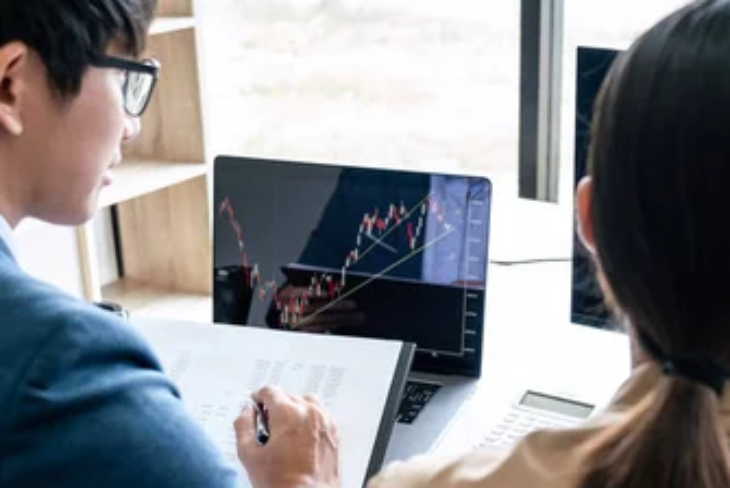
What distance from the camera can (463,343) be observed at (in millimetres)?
1420

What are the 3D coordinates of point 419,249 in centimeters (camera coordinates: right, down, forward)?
(7, 1, 140)

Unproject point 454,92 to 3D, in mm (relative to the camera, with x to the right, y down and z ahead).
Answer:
(235, -395, 2839)

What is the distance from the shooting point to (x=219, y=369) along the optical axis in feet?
4.21

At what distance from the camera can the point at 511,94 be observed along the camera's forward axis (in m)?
2.34

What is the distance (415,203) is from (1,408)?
2.59 ft

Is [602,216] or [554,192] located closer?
[602,216]

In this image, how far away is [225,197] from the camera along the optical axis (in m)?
1.49

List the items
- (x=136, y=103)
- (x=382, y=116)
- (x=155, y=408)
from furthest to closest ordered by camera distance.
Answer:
(x=382, y=116) → (x=136, y=103) → (x=155, y=408)

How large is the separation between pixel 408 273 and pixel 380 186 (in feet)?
0.39

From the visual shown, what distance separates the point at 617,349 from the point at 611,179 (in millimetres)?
967

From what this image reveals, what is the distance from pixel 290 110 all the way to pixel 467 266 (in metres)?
1.78

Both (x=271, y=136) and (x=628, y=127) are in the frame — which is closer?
(x=628, y=127)

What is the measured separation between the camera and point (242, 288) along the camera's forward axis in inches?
58.7

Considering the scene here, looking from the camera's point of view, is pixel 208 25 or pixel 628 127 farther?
pixel 208 25

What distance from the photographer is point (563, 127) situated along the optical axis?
2314 mm

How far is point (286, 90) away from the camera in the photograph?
122 inches

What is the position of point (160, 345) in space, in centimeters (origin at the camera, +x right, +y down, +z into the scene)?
(-24, 12, 132)

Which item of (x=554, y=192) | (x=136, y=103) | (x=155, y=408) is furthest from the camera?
(x=554, y=192)

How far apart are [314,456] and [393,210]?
0.43m

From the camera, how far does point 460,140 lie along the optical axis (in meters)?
2.81

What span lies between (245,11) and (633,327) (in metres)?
2.57

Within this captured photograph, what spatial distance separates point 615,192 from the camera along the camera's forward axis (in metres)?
0.62
